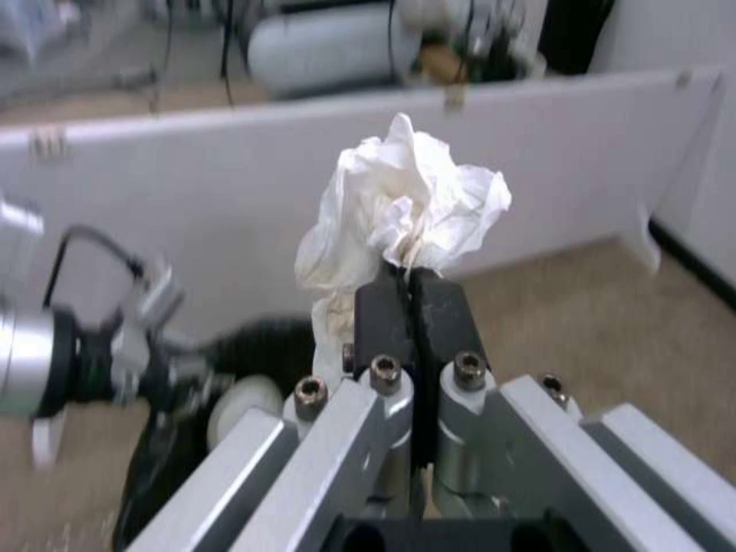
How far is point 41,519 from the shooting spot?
614mm

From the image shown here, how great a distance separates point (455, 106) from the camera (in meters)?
0.739

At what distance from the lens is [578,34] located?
4.240 feet

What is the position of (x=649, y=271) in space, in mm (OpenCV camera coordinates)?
(833, -14, 1104)

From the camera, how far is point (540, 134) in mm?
856

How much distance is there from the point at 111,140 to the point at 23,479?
0.477 meters

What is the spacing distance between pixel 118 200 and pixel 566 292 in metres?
1.055

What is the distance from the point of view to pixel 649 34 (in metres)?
1.155

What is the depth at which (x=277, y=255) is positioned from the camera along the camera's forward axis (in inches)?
31.39

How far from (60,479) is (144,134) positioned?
0.482 meters

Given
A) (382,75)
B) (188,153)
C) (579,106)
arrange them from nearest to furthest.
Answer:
(188,153)
(579,106)
(382,75)

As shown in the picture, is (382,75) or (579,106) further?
(382,75)

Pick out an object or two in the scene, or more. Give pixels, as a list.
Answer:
- crumpled tissue [402,202]

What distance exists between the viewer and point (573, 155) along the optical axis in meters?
0.928

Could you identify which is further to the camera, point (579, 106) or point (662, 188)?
point (662, 188)

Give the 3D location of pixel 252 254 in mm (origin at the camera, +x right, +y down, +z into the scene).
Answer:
(-245, -36, 771)

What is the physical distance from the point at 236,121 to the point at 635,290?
109.4 centimetres

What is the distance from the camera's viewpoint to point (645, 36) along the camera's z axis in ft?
3.835
